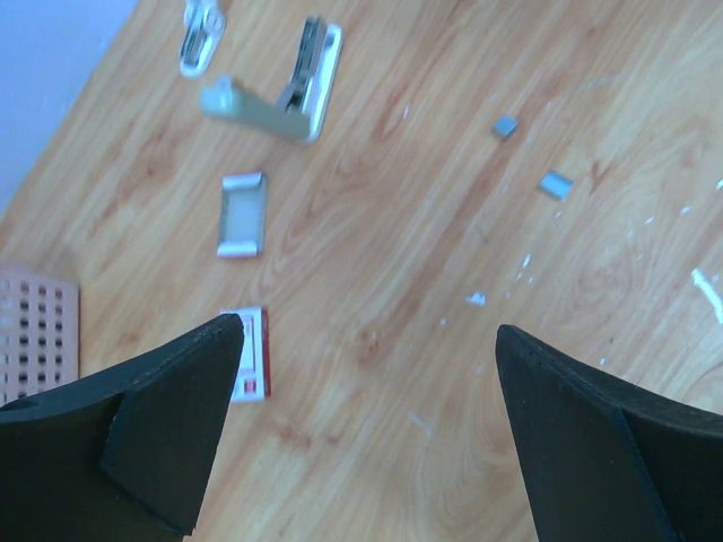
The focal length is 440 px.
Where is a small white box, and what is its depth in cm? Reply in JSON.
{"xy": [252, 386], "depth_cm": 33.1}
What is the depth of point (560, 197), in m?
0.299
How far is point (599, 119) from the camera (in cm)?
30.4
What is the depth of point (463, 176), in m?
0.326
